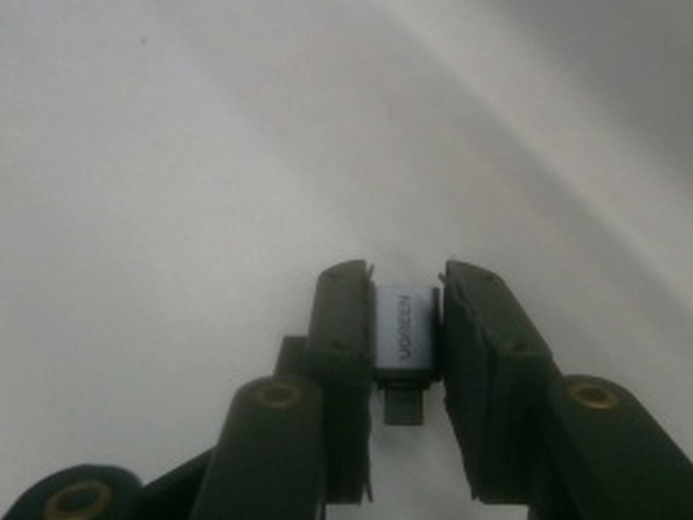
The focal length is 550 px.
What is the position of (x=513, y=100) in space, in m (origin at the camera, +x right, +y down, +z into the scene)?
(0.041, -0.039, 0.135)

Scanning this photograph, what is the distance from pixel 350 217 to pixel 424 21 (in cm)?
5.7

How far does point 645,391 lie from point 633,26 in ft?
0.300

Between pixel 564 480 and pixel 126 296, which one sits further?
pixel 126 296

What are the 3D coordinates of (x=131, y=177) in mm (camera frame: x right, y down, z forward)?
(-50, -19, 130)

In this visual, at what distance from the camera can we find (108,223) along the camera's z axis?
0.416 feet

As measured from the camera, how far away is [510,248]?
0.408 ft

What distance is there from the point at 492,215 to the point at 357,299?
0.053 metres

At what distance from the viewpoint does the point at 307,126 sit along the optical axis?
0.133 meters

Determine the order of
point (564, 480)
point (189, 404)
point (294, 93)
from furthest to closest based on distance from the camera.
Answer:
point (294, 93) > point (189, 404) > point (564, 480)

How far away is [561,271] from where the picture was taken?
123 mm

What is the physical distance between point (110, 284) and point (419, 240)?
69mm

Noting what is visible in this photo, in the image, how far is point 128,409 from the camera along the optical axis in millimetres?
115

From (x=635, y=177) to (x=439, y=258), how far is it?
0.051m

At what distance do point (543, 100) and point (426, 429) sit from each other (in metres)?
0.084

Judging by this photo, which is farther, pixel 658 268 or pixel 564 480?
pixel 658 268

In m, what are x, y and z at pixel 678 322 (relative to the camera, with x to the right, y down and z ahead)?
(0.073, 0.014, 0.119)

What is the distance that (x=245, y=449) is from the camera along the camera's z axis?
0.197 ft

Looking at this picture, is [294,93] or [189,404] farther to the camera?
[294,93]

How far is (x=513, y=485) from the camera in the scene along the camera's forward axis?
75mm

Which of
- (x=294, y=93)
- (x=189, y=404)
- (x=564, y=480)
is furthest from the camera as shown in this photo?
(x=294, y=93)

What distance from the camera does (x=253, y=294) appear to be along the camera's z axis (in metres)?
0.122

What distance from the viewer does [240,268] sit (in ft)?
0.406
